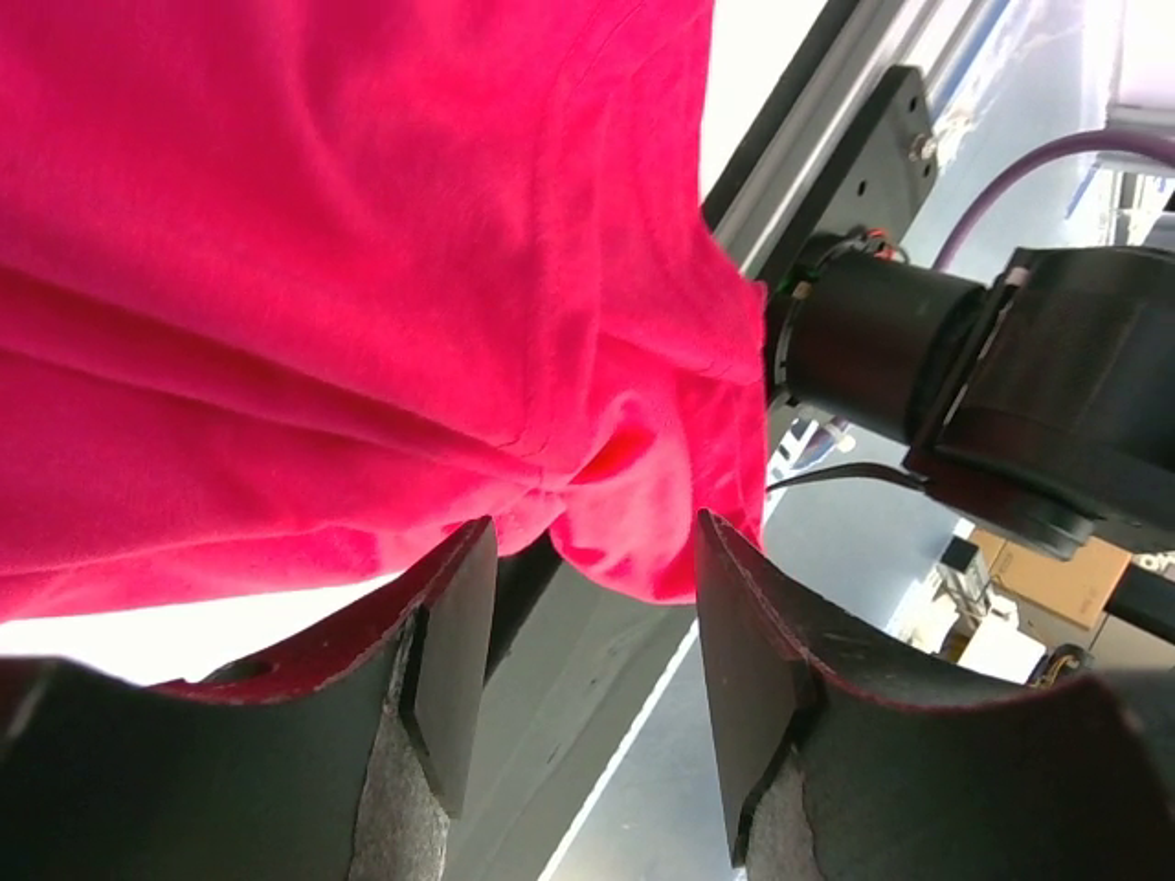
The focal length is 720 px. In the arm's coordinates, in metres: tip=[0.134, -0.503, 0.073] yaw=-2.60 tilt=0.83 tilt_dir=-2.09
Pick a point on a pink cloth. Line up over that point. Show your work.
Pink cloth: pixel (364, 276)
Going straight down, the gripper lands at: (516, 486)
Error right in the picture ≈ -0.024 m
Error up in the picture ≈ 0.052 m
Picture right, in the arm's axes = (cos(yaw), sin(yaw)) = (cos(-2.60), sin(-2.60)) = (-0.857, -0.516)
Picture up, in the arm's axes = (-sin(yaw), cos(yaw)) = (0.516, -0.857)
Move = error right · picture right + error up · picture up = -0.024 · (-0.857, -0.516) + 0.052 · (0.516, -0.857) = (0.047, -0.032) m
Goal = tip + move = (0.134, -0.503) + (0.047, -0.032) = (0.181, -0.535) m
Length of the move = √(0.047² + (-0.032)²) = 0.057 m
Lined up before the move (within 0.02 m)? 0.057 ≥ 0.02, so no
